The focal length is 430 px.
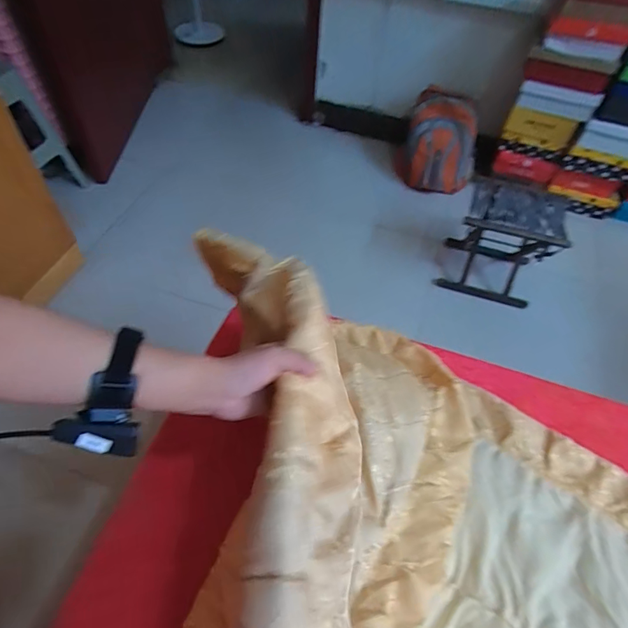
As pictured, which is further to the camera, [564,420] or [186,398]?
[564,420]

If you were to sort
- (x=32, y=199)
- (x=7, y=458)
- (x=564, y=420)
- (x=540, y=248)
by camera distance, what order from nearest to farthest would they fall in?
(x=564, y=420) → (x=7, y=458) → (x=32, y=199) → (x=540, y=248)

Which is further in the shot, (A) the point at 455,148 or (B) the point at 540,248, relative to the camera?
(A) the point at 455,148

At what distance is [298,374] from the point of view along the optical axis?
436mm

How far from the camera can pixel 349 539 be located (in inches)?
18.03

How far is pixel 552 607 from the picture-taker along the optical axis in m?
0.573

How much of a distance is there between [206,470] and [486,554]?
0.424m

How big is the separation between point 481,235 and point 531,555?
1.155 metres

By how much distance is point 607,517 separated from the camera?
2.131 ft

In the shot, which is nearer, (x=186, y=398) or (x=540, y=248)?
(x=186, y=398)

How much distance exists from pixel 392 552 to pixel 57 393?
47.0cm

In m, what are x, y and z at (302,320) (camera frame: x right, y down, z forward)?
(-0.012, 0.007, 0.460)

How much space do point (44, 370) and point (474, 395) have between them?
0.650 meters

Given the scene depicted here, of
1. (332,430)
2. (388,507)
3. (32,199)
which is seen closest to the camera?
(332,430)

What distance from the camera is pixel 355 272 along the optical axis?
1.720 m

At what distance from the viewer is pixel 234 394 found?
414 mm

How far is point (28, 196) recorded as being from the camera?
1.150m

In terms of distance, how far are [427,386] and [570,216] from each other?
1.628 m

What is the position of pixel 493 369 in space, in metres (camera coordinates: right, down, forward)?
(0.334, 0.103, 0.794)

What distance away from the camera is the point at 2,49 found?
1440mm

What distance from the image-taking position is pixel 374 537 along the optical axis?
1.895 feet

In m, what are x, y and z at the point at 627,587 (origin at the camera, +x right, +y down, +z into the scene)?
(0.423, 0.369, 0.578)

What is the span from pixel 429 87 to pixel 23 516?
210.8 centimetres
